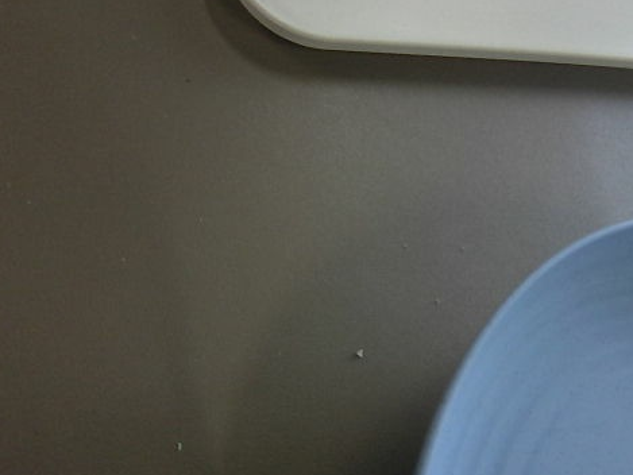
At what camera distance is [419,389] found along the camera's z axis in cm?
20.6

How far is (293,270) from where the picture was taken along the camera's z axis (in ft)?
0.681

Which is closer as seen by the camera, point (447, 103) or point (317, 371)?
point (317, 371)

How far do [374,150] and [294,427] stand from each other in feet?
0.334

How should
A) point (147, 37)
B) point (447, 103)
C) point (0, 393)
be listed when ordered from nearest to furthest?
point (0, 393) < point (147, 37) < point (447, 103)

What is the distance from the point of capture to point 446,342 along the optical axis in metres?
0.214

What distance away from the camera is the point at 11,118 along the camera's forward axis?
7.80 inches

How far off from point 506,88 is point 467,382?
139 mm

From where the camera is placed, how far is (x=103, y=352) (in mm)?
184

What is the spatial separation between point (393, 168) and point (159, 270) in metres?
0.091

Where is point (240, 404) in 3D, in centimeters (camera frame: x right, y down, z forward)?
(-2.3, 5.1, 19.0)

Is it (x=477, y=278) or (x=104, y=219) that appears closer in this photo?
(x=104, y=219)

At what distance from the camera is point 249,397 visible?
0.627 ft

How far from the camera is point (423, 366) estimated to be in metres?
0.209

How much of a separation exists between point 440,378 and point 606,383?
53 millimetres

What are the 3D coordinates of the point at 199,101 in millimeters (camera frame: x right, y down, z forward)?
(-39, -45, 217)

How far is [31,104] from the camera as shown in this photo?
0.201 metres

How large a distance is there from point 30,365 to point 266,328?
0.067 metres

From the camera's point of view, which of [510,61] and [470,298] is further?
[510,61]

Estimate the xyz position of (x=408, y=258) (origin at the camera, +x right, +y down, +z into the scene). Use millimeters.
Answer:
(32, 7, 220)

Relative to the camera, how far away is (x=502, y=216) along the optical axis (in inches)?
9.31

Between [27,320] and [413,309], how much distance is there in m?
0.120

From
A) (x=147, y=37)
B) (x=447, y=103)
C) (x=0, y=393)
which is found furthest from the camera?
(x=447, y=103)
